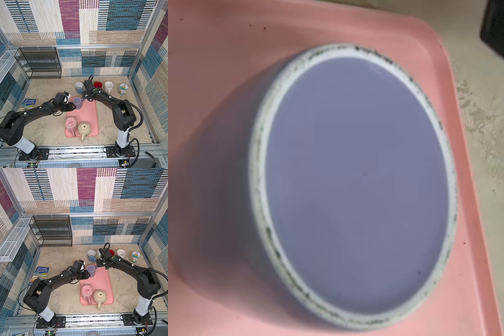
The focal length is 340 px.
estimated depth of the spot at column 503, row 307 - 28cm.
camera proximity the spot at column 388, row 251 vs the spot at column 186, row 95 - The spot at column 388, row 251.
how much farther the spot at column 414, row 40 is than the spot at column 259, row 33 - 7cm.
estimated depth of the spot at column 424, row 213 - 10cm.
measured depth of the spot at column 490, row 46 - 12cm.
